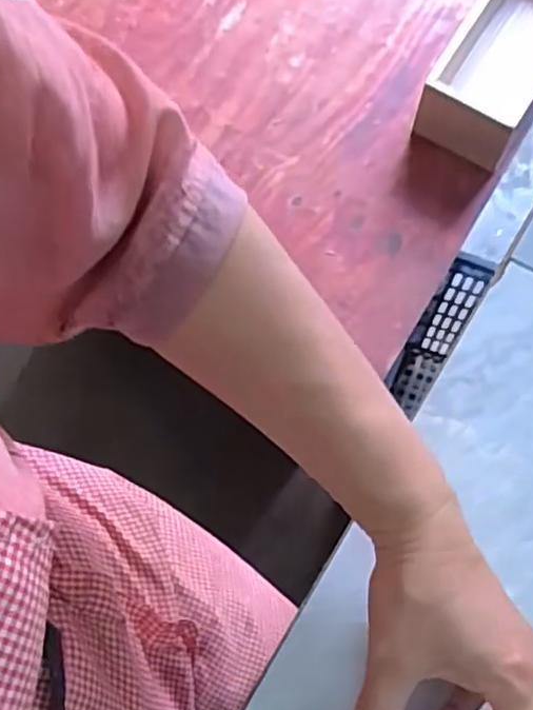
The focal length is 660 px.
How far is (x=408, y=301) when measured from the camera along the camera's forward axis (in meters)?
0.703

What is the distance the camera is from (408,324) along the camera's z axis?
69.5 cm

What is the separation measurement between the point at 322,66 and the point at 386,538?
665mm

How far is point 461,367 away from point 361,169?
1.391ft

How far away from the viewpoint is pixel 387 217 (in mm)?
755

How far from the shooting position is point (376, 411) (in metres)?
0.304

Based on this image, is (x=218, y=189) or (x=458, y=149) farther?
(x=458, y=149)

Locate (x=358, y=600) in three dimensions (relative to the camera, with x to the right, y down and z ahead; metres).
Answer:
(0.053, 0.141, 0.347)

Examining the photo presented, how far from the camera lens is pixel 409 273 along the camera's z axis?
72.4cm

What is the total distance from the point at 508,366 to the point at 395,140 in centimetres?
44.7

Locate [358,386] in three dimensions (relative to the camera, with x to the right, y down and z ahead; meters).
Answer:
(0.043, 0.018, 0.305)

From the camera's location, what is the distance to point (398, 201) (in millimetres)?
766

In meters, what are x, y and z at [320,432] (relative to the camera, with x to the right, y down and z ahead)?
(0.026, 0.039, 0.305)

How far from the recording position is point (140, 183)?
0.288 m

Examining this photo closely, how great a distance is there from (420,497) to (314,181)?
0.543 meters

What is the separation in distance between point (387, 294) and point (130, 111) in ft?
1.513

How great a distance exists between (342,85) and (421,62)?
0.310ft

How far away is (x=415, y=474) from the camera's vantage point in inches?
11.62

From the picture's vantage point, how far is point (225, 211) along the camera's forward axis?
0.304 meters
